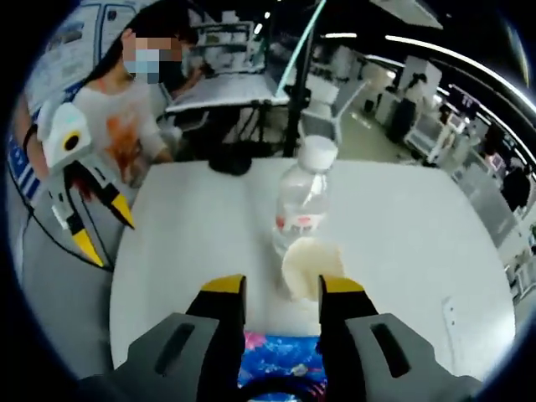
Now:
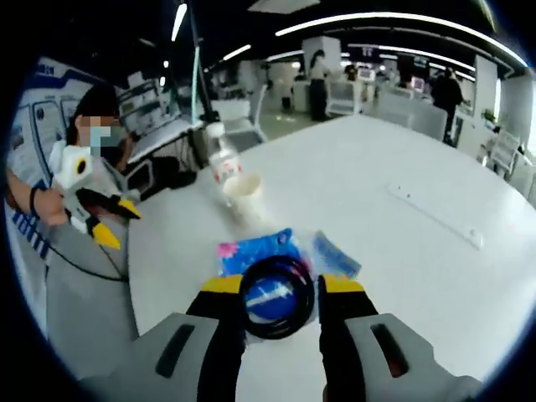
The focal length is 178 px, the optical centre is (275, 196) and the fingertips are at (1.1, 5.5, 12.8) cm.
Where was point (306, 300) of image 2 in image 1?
out of view
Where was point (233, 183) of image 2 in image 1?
[302, 246]
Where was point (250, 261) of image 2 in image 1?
[270, 367]
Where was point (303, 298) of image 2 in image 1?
out of view
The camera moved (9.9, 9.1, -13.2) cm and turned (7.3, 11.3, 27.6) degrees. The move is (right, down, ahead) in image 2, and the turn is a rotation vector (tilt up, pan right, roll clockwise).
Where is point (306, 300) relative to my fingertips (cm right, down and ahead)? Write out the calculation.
Match in image 1: out of view, so can't triangulate
Depth by eye ≈ 18.0 cm
Right of the camera ≈ 3.5 cm
Down from the camera ≈ 12.1 cm
Offset = (right, down, depth) - fingertips = (3.5, 12.1, 18.0) - (1.1, 5.5, 12.8) = (2.4, 6.6, 5.2) cm
Would closing now pinch that exact spot? no
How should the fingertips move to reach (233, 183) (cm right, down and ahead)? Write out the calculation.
Match in image 1: (302, 246)
Lens distortion: small
With the camera's turn undone = (302, 246) rotated by (-7.3, -11.3, -27.6) degrees = (294, 259)
Parallax in y = 259 - 183 = 76 px
Pixels from centre = 259 - 196 = 63 px
Depth = (focal length · move down - pixels from centre · move ahead) / parallax = (178 · 9.1 - 63 · (-13.2)) / 76 = (1619.8 - (-831.6)) / 76 = 2451.4 / 76 = 32.3 cm
Right of the camera ≈ -7.8 cm
Down from the camera ≈ -2.3 cm
Offset = (right, down, depth) - fingertips = (-7.8, -2.3, 32.3) - (1.1, 5.5, 12.8) = (-8.9, -7.8, 19.5) cm
Would closing now pinch that exact spot? no
